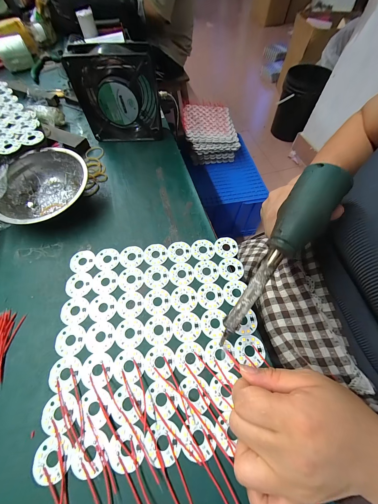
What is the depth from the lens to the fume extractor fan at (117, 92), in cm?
32.8
